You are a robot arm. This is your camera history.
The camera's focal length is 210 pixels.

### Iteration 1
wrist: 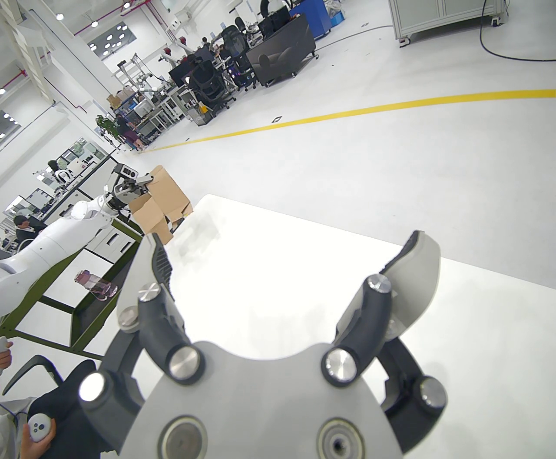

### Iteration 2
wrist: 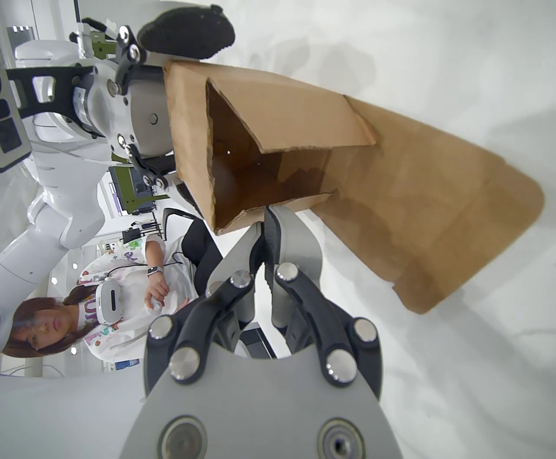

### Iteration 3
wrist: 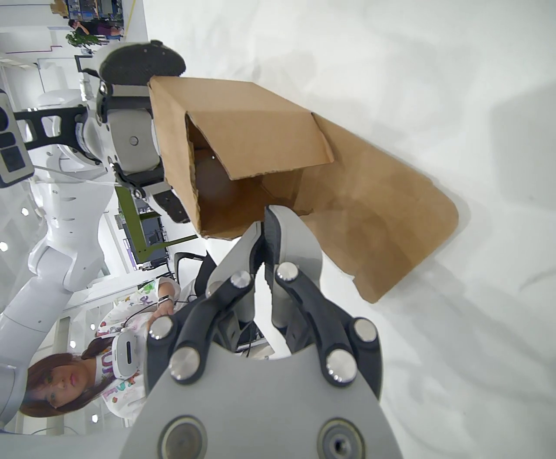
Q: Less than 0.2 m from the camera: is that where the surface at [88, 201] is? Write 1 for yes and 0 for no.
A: 0
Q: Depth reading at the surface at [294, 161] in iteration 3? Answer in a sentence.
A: I'd say 0.112 m.
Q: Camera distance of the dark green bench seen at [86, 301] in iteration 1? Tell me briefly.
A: 1.045 m, roughly.
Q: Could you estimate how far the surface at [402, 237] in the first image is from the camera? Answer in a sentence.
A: It's roughly 0.967 m from the lens.
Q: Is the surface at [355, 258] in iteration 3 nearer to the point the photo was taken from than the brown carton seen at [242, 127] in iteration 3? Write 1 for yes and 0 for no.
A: 0
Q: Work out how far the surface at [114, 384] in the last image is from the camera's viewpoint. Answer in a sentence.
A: Its depth is about 0.677 m.
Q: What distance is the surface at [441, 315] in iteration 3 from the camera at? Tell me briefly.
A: Approximately 0.096 m.
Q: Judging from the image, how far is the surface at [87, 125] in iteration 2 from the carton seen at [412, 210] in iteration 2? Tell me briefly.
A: About 0.254 m apart.
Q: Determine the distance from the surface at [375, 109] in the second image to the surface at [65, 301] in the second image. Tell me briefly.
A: Around 1.120 m.
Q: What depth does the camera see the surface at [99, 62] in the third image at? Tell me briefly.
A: Somewhere near 0.124 m.
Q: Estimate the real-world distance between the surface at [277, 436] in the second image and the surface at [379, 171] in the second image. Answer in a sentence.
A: It comes to 0.114 m.
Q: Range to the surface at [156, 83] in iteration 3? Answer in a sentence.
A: It's about 0.119 m away.
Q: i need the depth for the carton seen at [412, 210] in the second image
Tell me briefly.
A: 0.099 m or so.
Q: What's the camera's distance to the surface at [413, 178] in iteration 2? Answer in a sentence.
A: That's 0.095 m.
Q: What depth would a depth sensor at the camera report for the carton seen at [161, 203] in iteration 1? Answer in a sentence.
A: It's about 0.598 m away.
